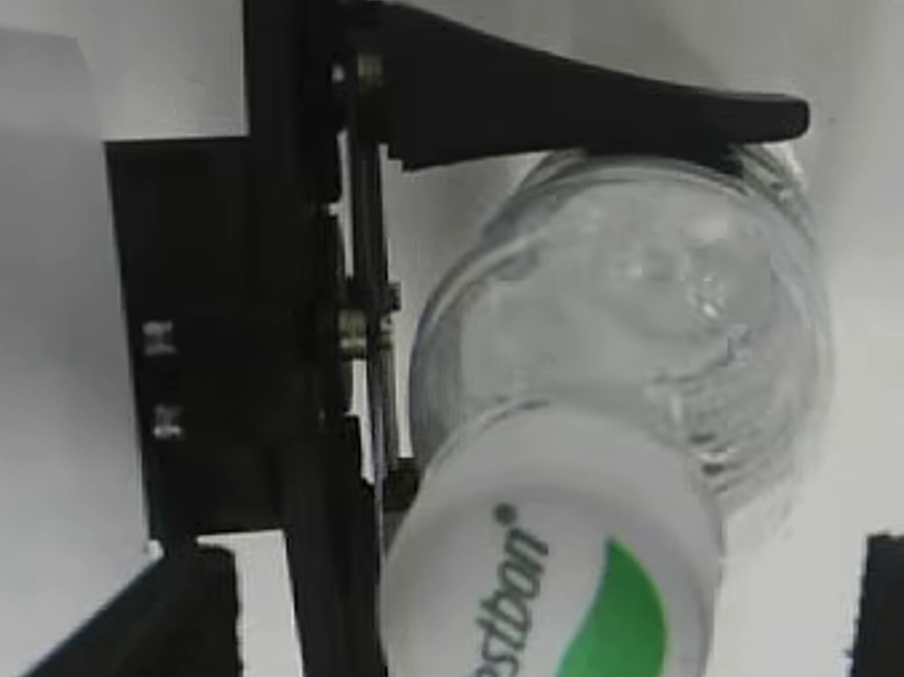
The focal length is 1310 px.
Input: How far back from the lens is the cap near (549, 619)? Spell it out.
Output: twelve centimetres
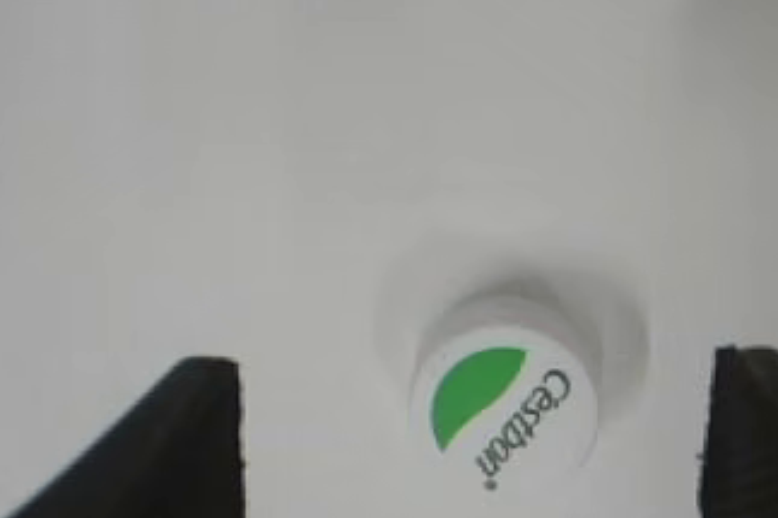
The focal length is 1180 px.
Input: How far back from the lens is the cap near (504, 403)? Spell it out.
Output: twenty centimetres
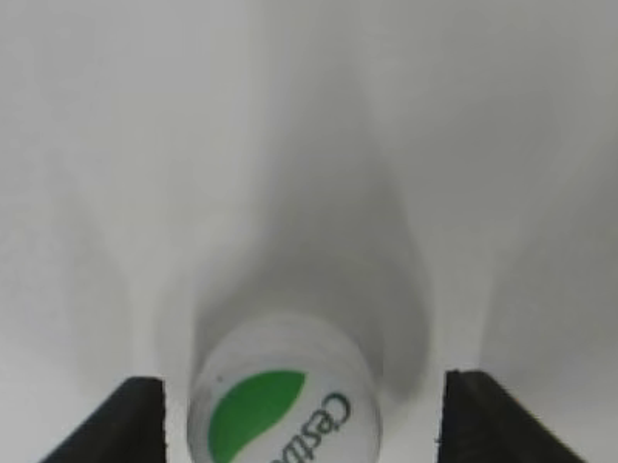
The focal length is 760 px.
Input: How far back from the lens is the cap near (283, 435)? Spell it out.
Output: twelve centimetres
